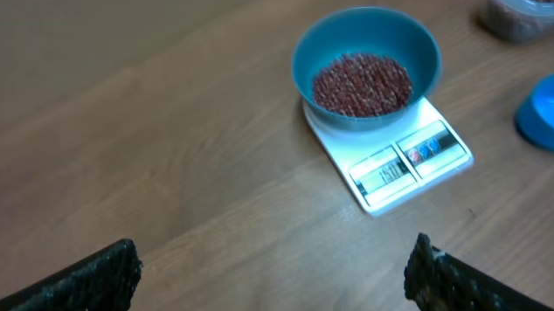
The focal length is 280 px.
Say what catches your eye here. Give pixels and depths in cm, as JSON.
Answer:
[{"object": "blue bowl", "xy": [369, 33], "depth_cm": 38.4}, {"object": "label strip", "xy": [427, 148], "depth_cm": 35.9}]

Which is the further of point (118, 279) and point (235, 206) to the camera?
point (235, 206)

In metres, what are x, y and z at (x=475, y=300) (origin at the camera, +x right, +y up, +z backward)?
(0.046, -0.034, -0.065)

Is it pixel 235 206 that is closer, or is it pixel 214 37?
pixel 235 206

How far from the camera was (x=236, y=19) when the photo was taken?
56.1 cm

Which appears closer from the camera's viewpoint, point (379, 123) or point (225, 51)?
point (379, 123)

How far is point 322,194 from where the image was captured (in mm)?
377

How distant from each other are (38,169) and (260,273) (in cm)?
43.5

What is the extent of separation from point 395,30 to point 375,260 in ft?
0.954

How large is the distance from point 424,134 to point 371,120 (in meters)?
0.105

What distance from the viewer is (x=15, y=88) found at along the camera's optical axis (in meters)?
0.502

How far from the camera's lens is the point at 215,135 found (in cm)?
44.9

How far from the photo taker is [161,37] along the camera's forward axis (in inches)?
21.63

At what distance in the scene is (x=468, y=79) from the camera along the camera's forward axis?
1.349 ft

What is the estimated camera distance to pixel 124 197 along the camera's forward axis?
0.430 metres

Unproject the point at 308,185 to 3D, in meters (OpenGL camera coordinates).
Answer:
(0.043, -0.041, -0.386)

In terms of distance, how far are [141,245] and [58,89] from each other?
14.55 inches

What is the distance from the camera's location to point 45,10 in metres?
0.436
